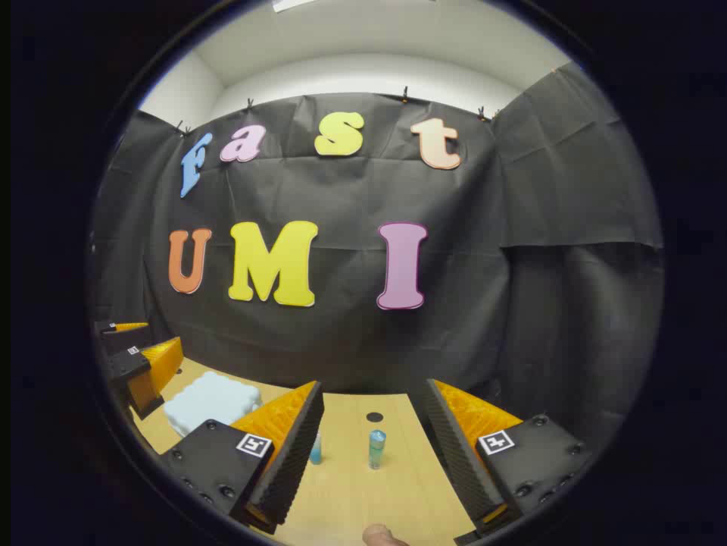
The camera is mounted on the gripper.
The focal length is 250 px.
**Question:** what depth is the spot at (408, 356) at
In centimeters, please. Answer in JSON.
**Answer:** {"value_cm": 86.8}

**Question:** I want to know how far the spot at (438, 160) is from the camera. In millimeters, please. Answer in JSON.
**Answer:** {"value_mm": 885}

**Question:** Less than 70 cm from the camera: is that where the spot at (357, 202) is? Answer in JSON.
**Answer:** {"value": false}

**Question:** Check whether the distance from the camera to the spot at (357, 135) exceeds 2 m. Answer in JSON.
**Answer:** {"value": false}

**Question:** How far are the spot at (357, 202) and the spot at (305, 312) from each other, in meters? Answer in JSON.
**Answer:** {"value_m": 0.482}

